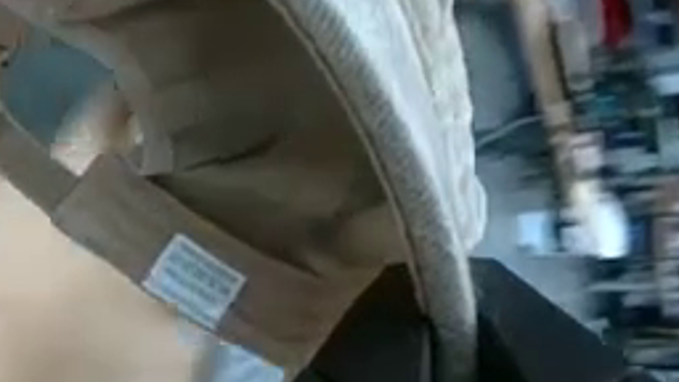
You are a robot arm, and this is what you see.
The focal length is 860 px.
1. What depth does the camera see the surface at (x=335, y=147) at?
around 0.134 metres
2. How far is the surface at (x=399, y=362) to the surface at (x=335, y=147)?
around 0.063 metres
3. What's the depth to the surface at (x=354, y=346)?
around 0.079 metres
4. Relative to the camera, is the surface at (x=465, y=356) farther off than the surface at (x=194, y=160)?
no
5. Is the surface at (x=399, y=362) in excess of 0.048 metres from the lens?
yes
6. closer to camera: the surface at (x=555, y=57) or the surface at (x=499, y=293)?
the surface at (x=499, y=293)
